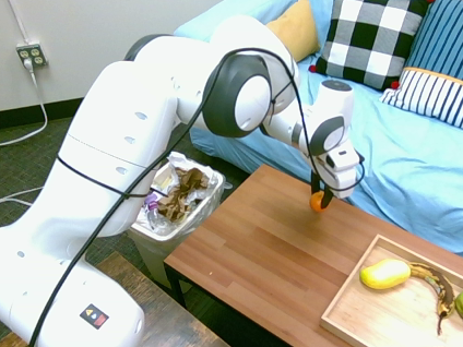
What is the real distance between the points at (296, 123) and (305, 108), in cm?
4.5
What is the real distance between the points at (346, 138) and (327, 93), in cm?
13.5
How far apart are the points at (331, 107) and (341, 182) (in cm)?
18.7
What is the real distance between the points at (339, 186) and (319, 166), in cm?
9.6
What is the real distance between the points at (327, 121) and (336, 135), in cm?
4.4
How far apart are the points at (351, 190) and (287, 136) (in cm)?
22.3
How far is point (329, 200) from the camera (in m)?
1.152
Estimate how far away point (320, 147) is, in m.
0.918
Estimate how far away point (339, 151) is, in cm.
101.9
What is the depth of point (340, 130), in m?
0.933
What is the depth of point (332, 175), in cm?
105.9
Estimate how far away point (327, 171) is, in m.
1.075
